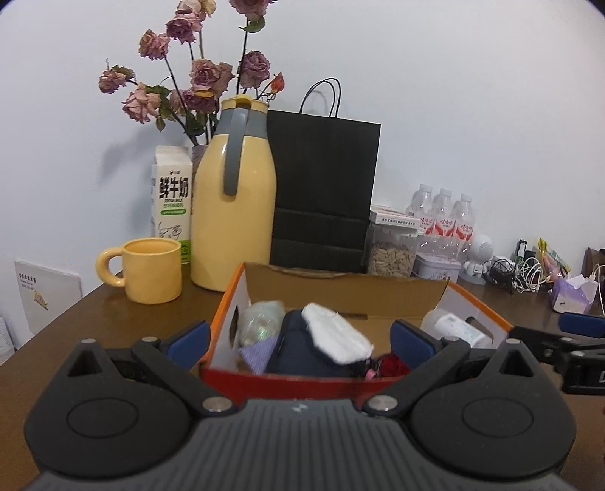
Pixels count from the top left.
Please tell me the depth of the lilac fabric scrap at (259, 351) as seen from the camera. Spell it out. Twenty-four centimetres.
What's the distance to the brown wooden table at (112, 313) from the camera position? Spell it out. Thirty-two centimetres.
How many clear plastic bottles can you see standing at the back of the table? Three
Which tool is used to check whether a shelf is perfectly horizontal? A spirit level
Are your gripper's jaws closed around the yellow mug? No, they aren't.
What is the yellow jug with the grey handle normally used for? It is used for keeping drinks hot or cold and pouring them.
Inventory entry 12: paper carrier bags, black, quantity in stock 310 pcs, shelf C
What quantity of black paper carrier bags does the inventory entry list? 310 pcs
